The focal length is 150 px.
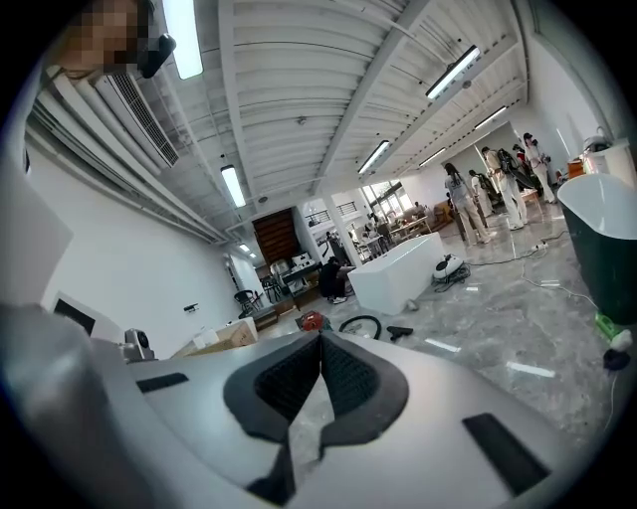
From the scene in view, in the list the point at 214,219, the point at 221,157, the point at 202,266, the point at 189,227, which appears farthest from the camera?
the point at 214,219

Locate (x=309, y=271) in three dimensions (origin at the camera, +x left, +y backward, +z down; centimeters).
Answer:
(26.1, -348.7, 35.6)

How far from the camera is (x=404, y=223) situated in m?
4.906

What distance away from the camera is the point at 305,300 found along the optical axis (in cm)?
374.0

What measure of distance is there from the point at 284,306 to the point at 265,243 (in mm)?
2332

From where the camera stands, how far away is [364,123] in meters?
2.210

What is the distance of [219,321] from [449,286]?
3.746m

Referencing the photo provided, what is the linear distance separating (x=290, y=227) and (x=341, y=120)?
3.612 metres

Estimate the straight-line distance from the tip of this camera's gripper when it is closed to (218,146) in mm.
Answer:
2542

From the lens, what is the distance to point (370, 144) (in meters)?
2.952

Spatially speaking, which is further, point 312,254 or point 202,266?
point 312,254

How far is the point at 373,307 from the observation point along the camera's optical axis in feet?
6.244

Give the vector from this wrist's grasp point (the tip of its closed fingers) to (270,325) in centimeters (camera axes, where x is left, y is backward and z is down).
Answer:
(111.6, -301.9, 149.8)

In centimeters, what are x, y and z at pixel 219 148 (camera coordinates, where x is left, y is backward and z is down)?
(139.8, -159.3, -150.3)

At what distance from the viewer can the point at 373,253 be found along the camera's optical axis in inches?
169.98

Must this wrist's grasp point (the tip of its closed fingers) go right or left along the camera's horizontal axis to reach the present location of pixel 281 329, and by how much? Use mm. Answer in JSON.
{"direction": "left", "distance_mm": 737}

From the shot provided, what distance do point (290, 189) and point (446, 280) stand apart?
3851mm

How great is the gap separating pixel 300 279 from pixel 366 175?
3.992 metres

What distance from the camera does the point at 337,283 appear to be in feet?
9.334

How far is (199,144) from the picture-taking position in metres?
1.356

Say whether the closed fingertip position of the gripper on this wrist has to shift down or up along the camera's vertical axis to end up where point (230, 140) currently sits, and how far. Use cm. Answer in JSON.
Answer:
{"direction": "up", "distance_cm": 163.7}

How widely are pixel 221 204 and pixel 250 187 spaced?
3.003ft

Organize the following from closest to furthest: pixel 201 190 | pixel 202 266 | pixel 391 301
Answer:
pixel 391 301
pixel 201 190
pixel 202 266

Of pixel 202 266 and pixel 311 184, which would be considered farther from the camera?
pixel 311 184

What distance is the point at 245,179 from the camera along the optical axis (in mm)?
2524

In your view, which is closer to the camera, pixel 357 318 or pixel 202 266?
pixel 357 318

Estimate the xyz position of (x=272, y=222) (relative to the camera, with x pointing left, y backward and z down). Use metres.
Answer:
(1.531, -4.619, -1.102)
